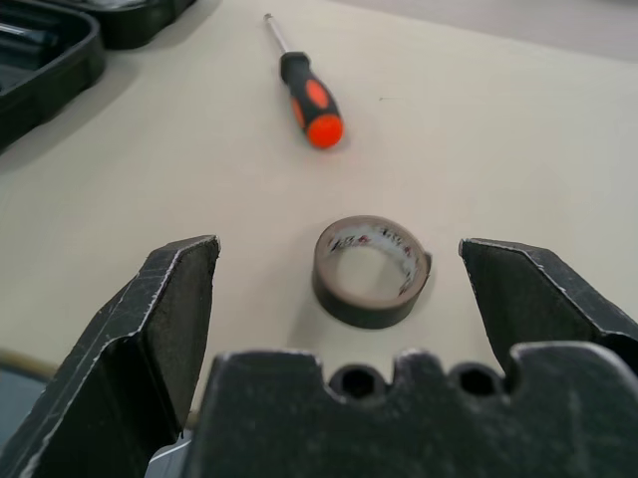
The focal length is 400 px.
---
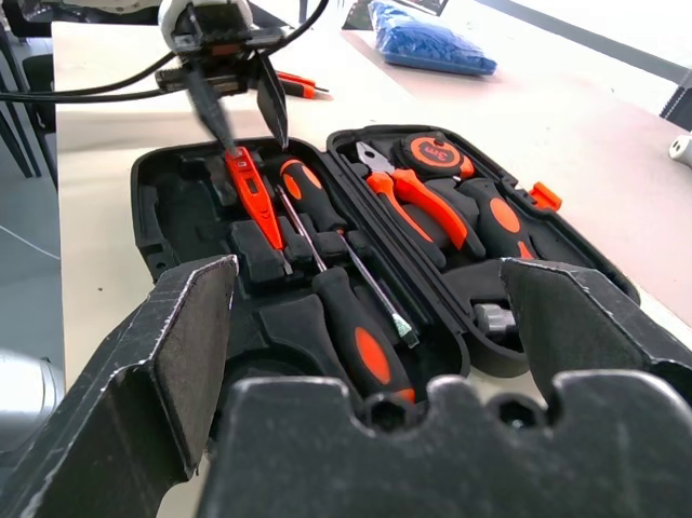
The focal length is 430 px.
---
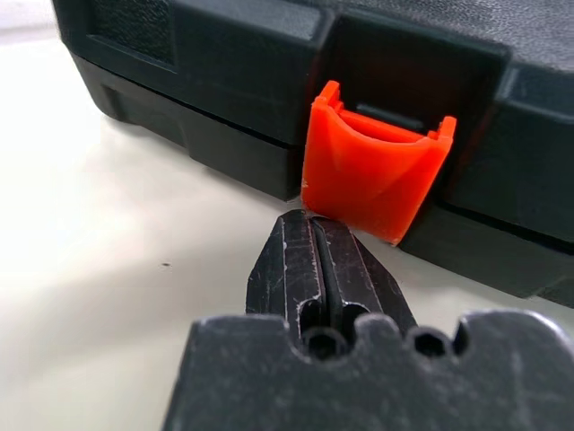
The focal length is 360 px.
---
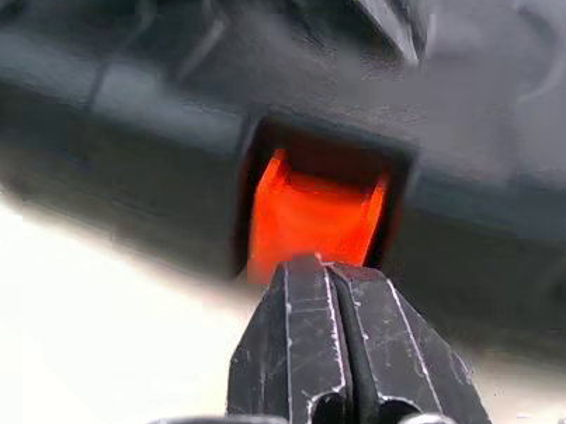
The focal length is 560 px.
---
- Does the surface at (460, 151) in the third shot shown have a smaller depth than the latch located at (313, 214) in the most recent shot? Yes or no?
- Yes
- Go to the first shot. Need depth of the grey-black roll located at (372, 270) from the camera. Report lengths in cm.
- 18.4 cm
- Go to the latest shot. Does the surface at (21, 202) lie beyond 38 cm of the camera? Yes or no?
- No
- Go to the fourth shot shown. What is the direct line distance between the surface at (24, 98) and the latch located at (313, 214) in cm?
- 7.4 cm
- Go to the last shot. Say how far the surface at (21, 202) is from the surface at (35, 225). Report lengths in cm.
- 0.8 cm
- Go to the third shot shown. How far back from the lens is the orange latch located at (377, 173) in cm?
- 6.9 cm
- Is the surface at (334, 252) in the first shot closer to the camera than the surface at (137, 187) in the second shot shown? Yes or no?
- Yes
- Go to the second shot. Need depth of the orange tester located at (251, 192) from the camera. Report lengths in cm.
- 29.5 cm
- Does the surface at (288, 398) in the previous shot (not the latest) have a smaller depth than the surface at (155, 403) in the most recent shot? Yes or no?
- Yes
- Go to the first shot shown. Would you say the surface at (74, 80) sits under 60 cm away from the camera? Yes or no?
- Yes
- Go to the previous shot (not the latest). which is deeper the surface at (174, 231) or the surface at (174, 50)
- The surface at (174, 231)
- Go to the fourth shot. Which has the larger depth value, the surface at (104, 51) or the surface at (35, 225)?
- The surface at (35, 225)
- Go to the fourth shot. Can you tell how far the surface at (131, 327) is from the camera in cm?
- 14.7 cm
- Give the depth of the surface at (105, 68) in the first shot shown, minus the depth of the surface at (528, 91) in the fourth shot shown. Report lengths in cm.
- 14.7 cm
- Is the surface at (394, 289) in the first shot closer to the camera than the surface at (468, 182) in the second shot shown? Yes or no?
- Yes
